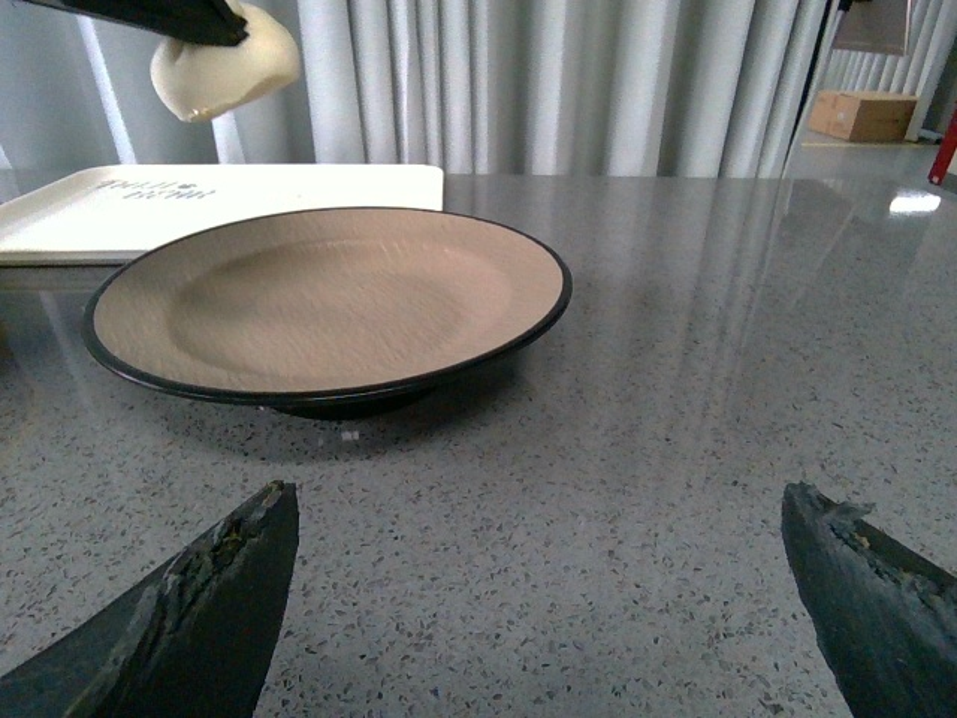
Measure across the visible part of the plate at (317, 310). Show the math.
Real span ≈ 20.3 cm
Edge pixels: (83, 321), (567, 302)
Span in pixels = sqrt((567 - 83)^2 + (321 - 302)^2) = 484 px
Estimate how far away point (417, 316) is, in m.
0.311
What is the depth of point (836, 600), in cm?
8.5
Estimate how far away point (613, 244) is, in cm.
48.7
